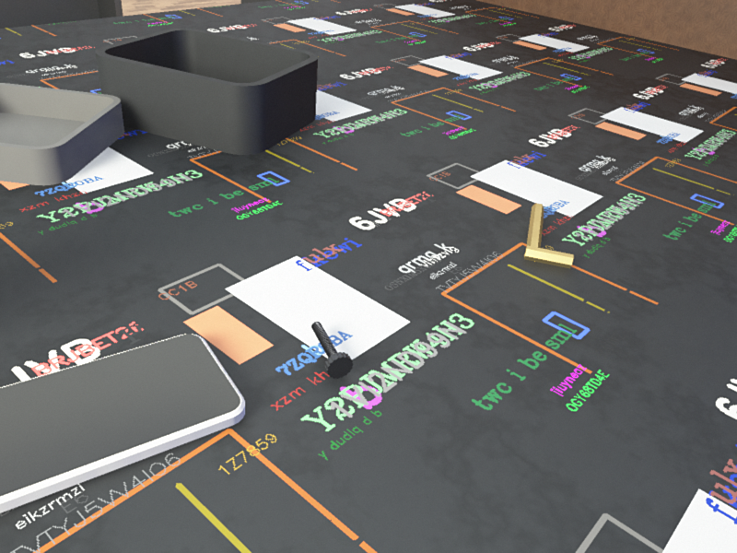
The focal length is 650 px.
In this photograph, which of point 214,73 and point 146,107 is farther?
point 214,73

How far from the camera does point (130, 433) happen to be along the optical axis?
0.928 ft

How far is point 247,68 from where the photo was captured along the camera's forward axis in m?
0.67

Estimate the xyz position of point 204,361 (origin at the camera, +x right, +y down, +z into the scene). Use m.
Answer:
(-0.082, 0.043, 0.326)

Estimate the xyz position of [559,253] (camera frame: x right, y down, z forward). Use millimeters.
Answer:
(132, -16, 448)

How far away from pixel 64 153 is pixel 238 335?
0.24m

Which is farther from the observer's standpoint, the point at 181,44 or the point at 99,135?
the point at 181,44

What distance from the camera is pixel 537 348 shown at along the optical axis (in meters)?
0.37

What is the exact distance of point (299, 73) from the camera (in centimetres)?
59.8

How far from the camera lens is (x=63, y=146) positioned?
48.6cm

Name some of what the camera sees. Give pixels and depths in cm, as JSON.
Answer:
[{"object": "hex key", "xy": [535, 242], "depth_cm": 45.9}, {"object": "bolt", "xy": [335, 359], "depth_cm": 32.8}, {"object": "bin", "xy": [210, 100], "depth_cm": 54.9}]

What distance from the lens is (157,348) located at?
1.086 feet

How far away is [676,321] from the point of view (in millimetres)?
406

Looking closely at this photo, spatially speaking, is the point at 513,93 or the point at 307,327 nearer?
the point at 307,327

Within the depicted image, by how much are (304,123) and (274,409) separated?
0.39 metres

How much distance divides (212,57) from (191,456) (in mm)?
512

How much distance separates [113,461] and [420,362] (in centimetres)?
16.0

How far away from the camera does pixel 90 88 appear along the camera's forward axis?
26.78 inches
